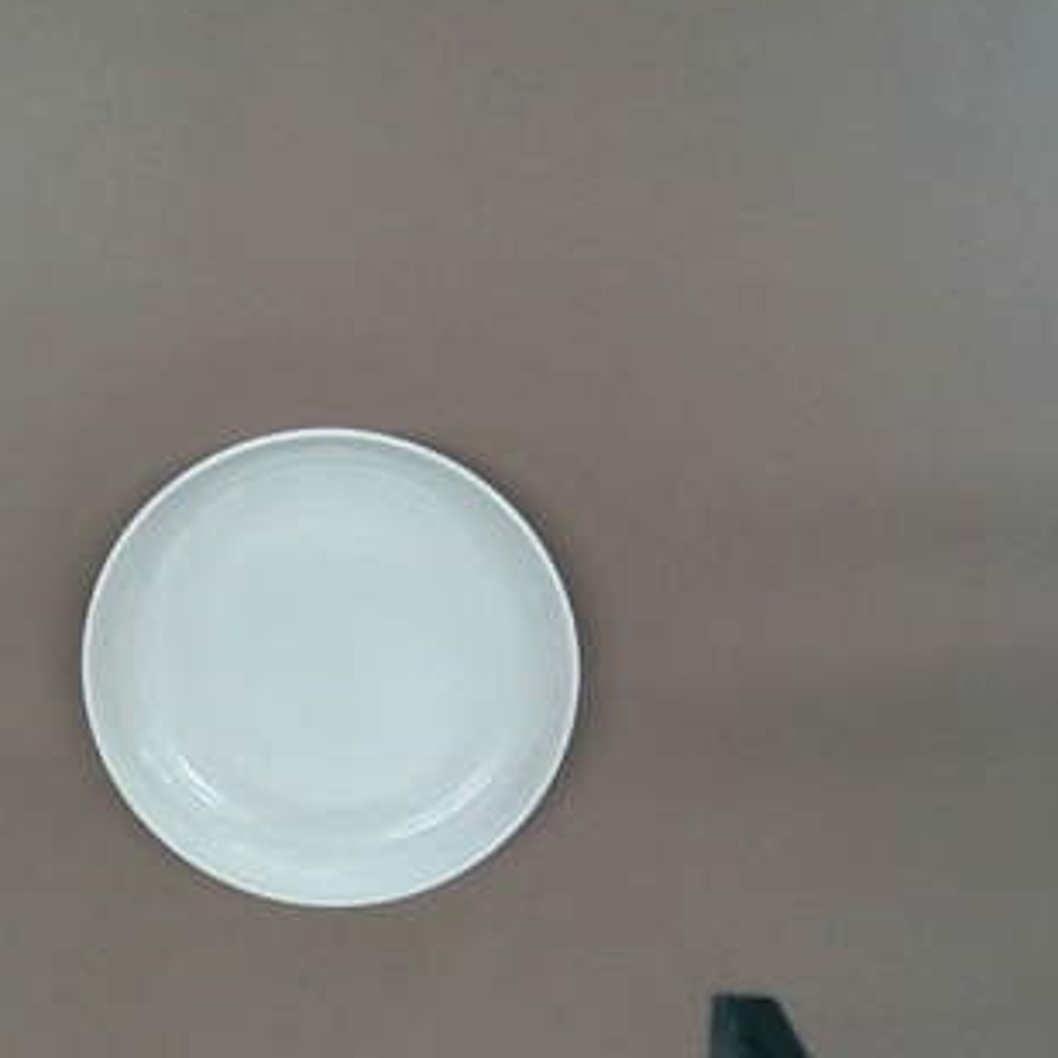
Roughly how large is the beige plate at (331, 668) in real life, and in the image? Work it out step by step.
True size ≈ 19.9 cm
Opposite edges: (80, 668), (578, 668)
Size in the image = 578 − 80 = 498 px
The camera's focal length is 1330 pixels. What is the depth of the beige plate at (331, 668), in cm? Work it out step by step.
Distance = focal length × true size / size in the image = 1330 × 19.9 / 498 = 53.1 cm
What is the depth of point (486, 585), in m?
0.54
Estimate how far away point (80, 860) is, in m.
0.58
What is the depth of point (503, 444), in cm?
53.6
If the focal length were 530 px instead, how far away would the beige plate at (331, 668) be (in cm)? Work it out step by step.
Distance = focal length × true size / size in the image = 530 × 19.9 / 498 = 21.2 cm
